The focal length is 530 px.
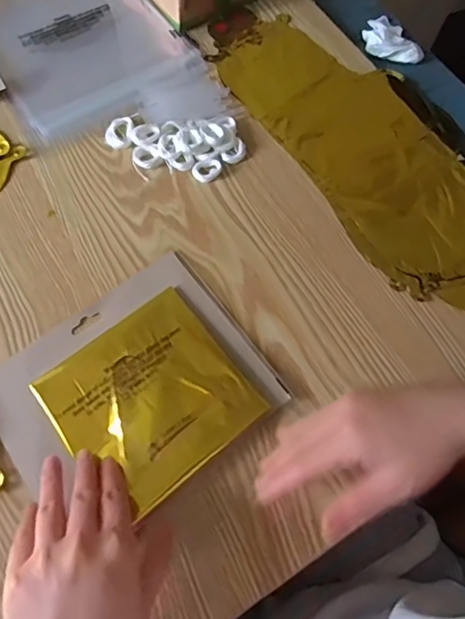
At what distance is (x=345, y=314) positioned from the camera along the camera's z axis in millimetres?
480

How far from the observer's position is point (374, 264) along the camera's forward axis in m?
0.501

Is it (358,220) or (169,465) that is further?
(358,220)

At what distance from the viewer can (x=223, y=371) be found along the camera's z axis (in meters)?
0.441

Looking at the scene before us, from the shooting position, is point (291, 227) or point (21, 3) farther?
point (21, 3)

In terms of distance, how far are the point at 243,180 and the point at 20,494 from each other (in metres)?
0.329

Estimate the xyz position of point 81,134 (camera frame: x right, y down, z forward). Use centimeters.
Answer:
(-15.7, -18.4, 52.4)

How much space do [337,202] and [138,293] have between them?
21.5cm

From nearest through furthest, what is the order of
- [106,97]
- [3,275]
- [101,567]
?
[101,567], [3,275], [106,97]

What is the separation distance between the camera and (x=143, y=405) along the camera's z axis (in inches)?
16.81

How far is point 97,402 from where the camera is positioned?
42.7 cm

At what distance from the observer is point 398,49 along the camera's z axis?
23.65 inches

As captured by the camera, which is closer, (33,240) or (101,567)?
(101,567)

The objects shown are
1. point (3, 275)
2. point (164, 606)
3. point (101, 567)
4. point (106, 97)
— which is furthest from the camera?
point (106, 97)

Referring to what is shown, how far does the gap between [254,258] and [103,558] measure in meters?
0.265

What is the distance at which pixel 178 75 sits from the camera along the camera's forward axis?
56.2cm

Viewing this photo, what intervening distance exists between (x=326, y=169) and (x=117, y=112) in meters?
0.233

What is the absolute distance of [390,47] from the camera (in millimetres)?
600

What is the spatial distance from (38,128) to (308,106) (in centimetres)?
29.3

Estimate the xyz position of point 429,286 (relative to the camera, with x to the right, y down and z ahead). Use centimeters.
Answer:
(18.1, -2.5, 49.3)

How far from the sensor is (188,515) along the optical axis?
0.414 metres

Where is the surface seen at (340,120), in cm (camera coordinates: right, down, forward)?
(11.7, -20.6, 54.6)

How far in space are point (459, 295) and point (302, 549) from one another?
253 mm
